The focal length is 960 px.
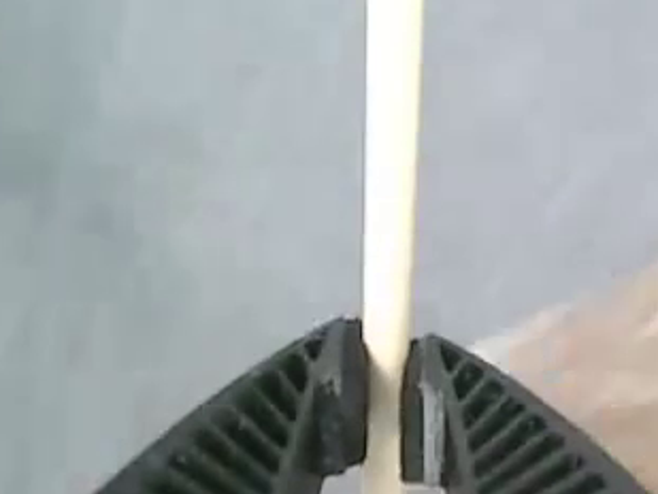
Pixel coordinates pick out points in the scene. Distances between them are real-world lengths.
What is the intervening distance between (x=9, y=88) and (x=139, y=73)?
0.126 feet

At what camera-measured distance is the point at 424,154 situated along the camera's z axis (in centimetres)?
33.3

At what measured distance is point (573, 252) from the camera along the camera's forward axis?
33.5cm

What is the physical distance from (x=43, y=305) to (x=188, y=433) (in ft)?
0.668

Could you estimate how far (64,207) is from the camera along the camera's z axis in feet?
1.005

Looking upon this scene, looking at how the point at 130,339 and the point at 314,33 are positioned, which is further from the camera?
the point at 314,33

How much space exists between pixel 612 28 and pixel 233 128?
154mm

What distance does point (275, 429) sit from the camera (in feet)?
0.367

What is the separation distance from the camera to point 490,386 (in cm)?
11.8

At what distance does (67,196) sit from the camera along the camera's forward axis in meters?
0.307

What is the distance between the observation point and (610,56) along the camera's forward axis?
14.12 inches

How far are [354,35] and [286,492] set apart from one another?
25.7 cm

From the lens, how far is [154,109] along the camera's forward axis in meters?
0.319

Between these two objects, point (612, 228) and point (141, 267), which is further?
point (612, 228)

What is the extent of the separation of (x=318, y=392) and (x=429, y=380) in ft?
0.046

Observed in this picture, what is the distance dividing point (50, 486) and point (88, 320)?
4.7 centimetres

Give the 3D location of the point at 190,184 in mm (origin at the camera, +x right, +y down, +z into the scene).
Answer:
(-44, -20, 315)

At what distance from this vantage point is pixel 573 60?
355mm

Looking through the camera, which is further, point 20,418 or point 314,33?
point 314,33

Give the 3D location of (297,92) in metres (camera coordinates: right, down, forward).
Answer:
(-0.011, -0.053, 0.330)

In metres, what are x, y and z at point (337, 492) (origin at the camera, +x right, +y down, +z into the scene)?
(0.003, 0.075, 0.300)
